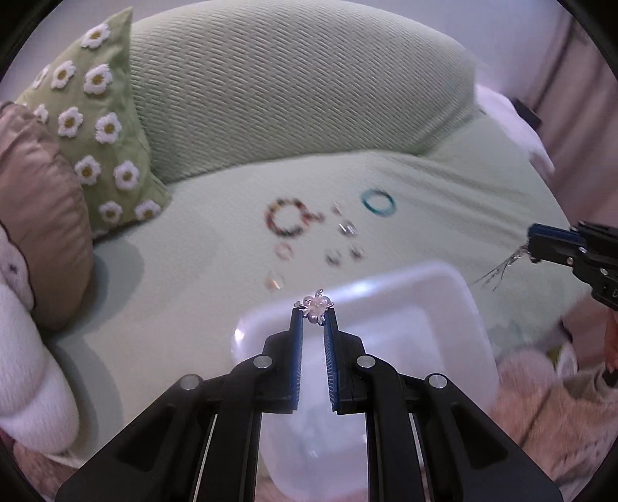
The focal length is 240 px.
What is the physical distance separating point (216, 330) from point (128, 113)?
1.226 feet

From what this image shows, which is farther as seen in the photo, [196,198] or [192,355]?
[196,198]

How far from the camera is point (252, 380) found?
0.069m

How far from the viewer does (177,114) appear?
1.012ft

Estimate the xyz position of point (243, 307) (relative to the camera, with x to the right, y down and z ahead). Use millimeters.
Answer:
(-81, 60, 295)

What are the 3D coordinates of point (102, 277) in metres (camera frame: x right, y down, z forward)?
(-0.332, 0.028, 0.284)

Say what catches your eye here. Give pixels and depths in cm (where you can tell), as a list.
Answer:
- tan cushion (39, 232)
- white plastic box (444, 278): 27.3 cm
- multicoloured bead bracelet (288, 221)
- daisy-patterned green cushion (96, 116)
- turquoise bracelet (379, 202)

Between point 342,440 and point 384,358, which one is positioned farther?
point 384,358

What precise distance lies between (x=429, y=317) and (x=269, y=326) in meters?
0.217

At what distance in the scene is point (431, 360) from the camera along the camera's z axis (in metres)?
0.282

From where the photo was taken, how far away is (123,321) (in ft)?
0.855

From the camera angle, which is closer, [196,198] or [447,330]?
[447,330]

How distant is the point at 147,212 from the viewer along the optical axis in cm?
34.4

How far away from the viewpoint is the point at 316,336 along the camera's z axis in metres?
0.289

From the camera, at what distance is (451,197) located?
40.9 cm

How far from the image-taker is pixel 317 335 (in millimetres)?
290

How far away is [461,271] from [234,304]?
0.368 metres

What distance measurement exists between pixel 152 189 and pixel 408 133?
0.542 metres
